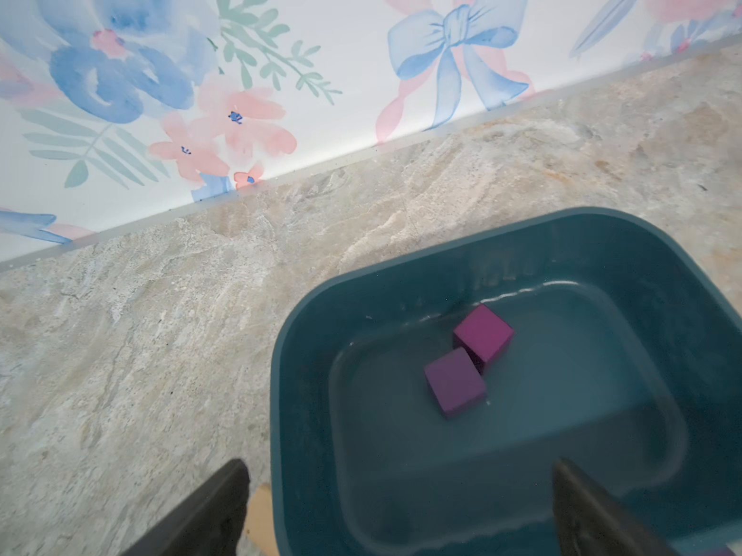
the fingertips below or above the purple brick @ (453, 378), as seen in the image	Below.
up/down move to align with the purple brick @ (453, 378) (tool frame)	Down 5 centimeters.
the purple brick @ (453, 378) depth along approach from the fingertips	9 centimeters.
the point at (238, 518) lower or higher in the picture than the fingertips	Lower.
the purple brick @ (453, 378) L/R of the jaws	Right.
